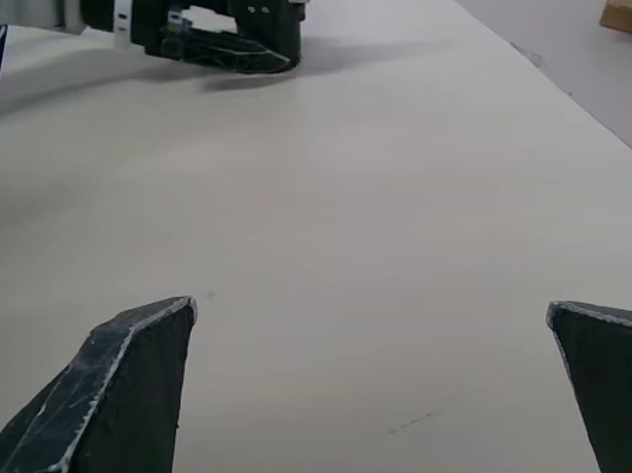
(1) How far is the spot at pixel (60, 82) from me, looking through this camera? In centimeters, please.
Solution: around 40.6 centimeters
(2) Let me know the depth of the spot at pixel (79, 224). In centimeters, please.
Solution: around 30.1 centimeters
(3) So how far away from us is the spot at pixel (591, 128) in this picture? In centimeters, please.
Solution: around 34.4 centimeters
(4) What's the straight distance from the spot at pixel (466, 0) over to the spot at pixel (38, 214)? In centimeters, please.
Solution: around 40.8 centimeters
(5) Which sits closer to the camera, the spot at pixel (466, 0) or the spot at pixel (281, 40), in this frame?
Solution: the spot at pixel (281, 40)
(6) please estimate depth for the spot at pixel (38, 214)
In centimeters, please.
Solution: around 30.7 centimeters
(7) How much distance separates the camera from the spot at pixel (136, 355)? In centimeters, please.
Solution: around 7.4 centimeters
